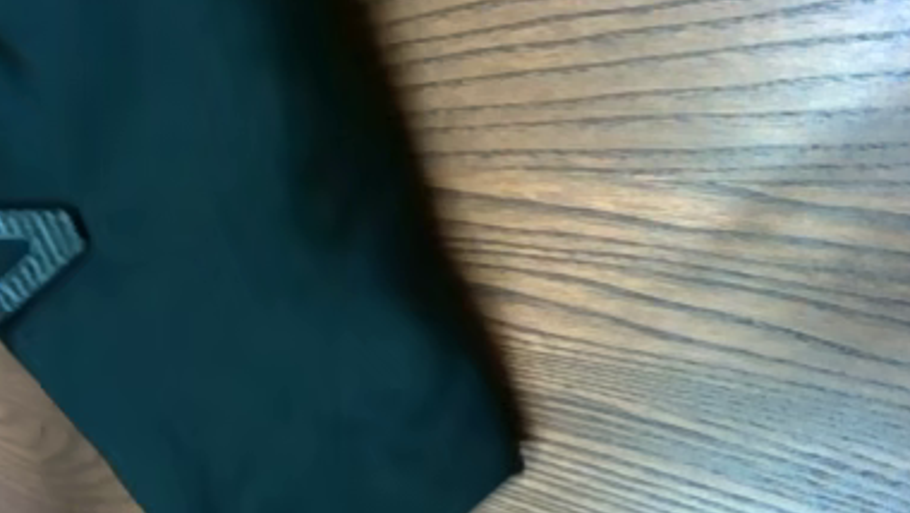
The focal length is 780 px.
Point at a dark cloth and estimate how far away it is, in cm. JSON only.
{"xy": [99, 68], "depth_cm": 23.6}
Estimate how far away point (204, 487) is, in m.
0.279
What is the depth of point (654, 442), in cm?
23.9
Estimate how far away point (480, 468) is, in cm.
25.8
